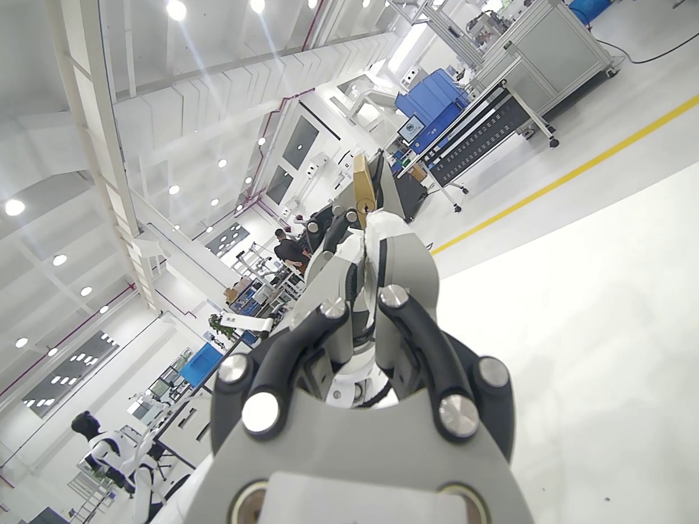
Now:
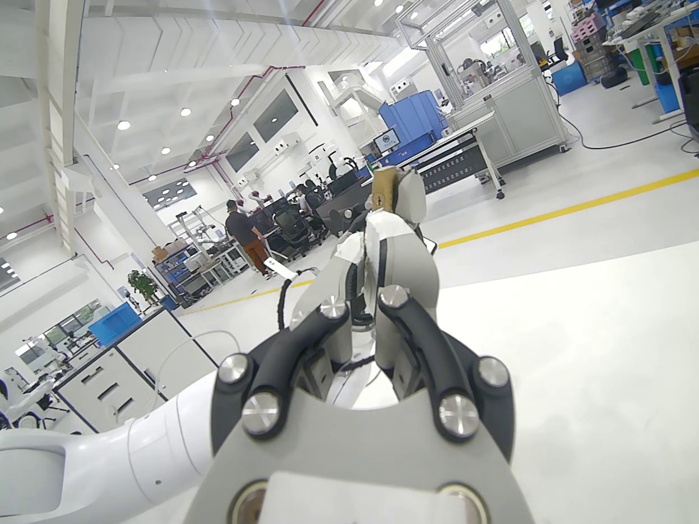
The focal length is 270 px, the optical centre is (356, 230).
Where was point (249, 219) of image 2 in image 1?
[299, 243]
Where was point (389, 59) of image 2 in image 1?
[392, 54]
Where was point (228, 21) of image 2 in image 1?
[235, 68]
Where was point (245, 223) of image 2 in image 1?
[295, 247]
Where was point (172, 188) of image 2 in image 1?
[228, 233]
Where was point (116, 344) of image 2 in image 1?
[204, 384]
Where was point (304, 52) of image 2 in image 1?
[310, 75]
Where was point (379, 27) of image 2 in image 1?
[373, 27]
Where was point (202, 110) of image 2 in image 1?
[235, 157]
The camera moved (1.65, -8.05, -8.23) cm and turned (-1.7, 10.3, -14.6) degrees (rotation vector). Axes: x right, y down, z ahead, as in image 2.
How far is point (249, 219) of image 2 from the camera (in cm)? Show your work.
Same point in image 1: (299, 243)
Lens distortion: small
With the camera's turn undone = (299, 243) rotated by (1.7, -10.3, 14.6) degrees = (246, 214)
Parallax in y = 214 - 219 = -5 px, too small to triangulate
Depth ≈ 460.7 cm
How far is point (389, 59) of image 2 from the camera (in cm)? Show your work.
Same point in image 1: (392, 54)
Lens distortion: small
With the camera's turn undone = (392, 54) rotated by (1.7, -10.3, 14.6) degrees = (388, 55)
Parallax in y = 55 - 59 = -4 px, too small to triangulate
Depth ≈ 628.6 cm
